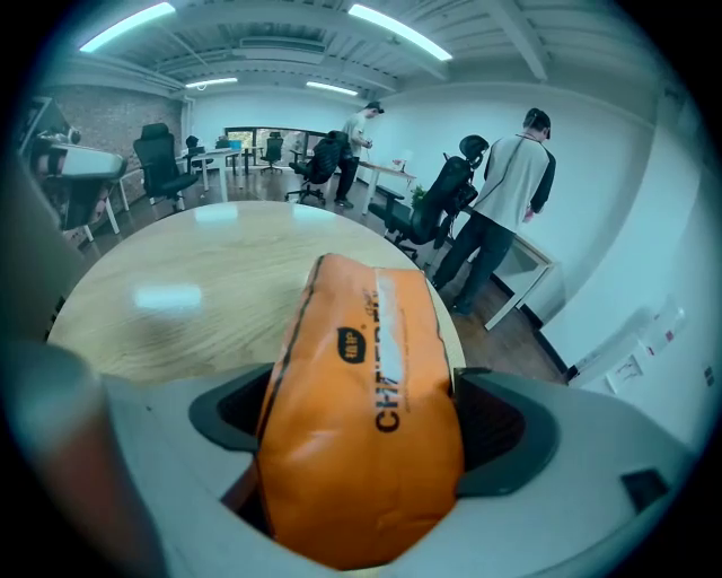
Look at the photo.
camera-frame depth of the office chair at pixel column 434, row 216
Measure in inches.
Roughly 46.0 in from the viewpoint.
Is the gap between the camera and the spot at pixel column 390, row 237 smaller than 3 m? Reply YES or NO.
YES
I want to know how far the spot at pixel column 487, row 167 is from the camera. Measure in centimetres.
81.9 cm or so.
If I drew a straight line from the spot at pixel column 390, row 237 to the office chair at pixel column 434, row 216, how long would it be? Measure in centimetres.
About 97.1 cm, straight-line.
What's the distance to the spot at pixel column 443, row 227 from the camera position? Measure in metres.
I'd estimate 1.185 m.
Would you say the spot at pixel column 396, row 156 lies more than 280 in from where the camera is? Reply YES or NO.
NO
